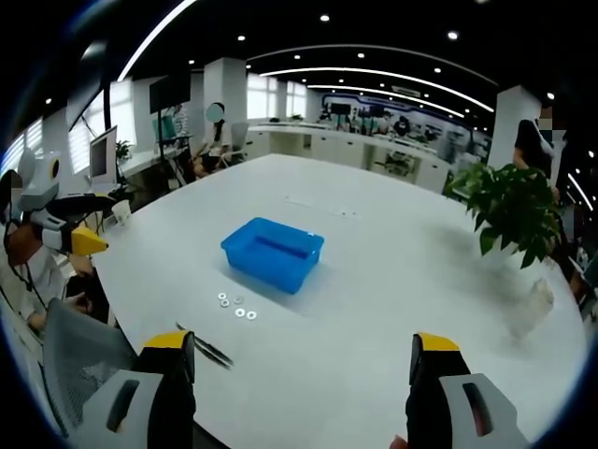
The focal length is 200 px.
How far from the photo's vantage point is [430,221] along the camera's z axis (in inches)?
22.92

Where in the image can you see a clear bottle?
[533,303]

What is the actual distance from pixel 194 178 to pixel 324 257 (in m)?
2.27

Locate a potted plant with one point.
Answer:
(509, 210)

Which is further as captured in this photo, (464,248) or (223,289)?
(464,248)

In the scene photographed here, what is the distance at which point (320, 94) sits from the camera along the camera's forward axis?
542.3 cm

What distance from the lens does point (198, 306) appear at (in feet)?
0.96

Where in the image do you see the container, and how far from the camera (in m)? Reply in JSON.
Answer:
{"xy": [273, 253], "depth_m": 0.408}

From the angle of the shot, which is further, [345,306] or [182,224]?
[182,224]

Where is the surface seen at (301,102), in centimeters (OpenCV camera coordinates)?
(1.5, -471.0, 557.4)

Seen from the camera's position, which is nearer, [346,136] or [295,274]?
[295,274]

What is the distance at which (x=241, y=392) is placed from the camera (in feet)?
0.62

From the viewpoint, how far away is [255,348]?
0.806ft

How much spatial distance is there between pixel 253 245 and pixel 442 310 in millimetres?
420

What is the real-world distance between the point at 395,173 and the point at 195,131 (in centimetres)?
472.5

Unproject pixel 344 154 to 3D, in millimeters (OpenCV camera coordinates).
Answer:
(596, -1172, 2492)

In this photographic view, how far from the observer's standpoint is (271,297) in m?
0.32

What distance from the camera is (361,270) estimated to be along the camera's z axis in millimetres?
385

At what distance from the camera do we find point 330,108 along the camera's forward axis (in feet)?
15.00

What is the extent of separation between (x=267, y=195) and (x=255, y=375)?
548 mm
